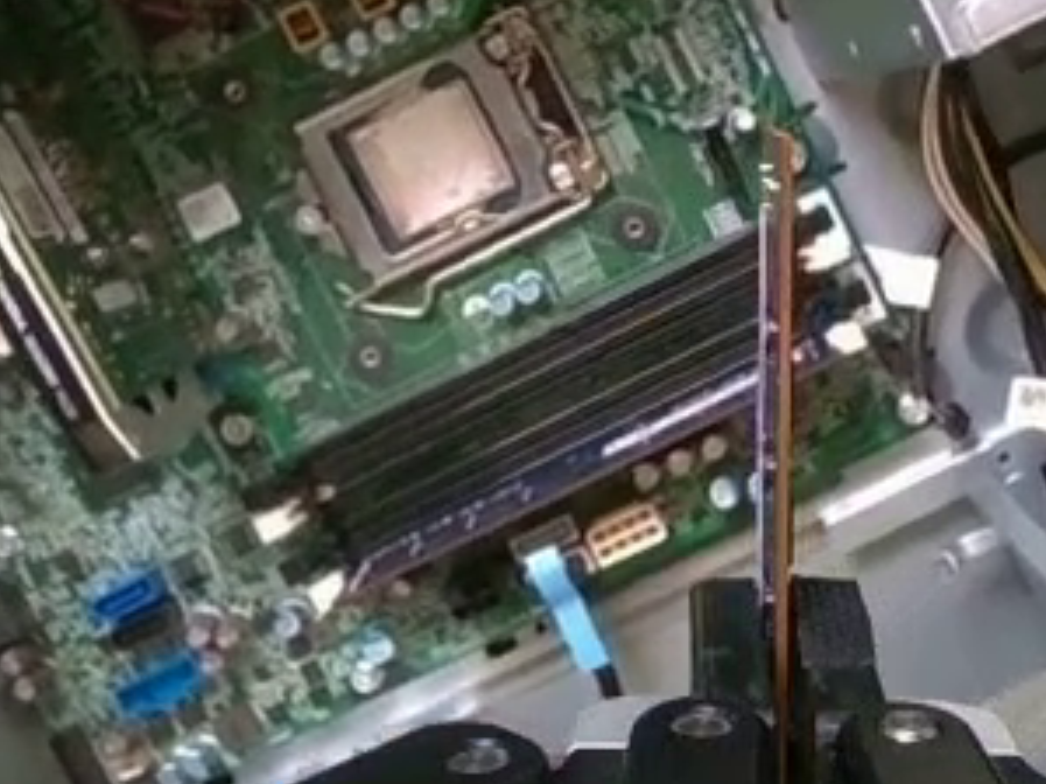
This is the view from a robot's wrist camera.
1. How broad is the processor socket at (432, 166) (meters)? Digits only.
0.066
